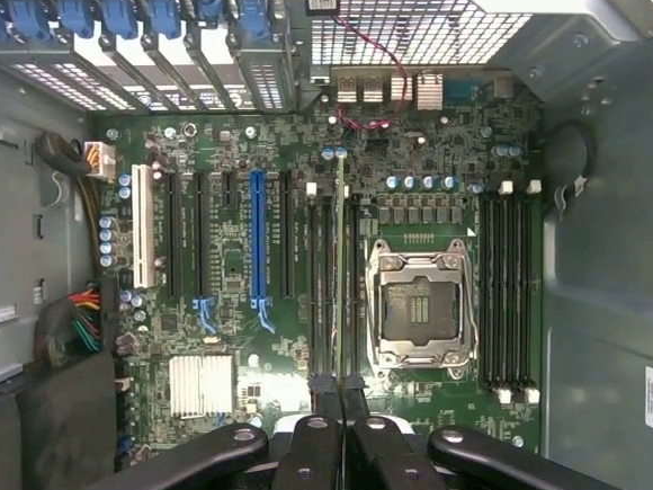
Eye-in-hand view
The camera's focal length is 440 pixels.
What's the camera's distance to pixel <240, 347> in mm? No need to be exact.
Answer:
approximately 319 mm
What's the camera's distance to pixel <600, 292> in mm? No need to be exact.
Answer:
approximately 261 mm
What's the camera's distance to pixel <450, 9> in mm? No need to be exact.
Answer:
approximately 213 mm
What's the camera's distance to pixel <266, 110> in mm? No need to be exact.
Answer:
approximately 310 mm
What's the camera's distance to pixel <252, 413> in mm? No need to be exact.
Answer:
approximately 320 mm
What's the camera's distance to pixel <334, 116> in mm? No need to be exact.
Answer:
approximately 318 mm
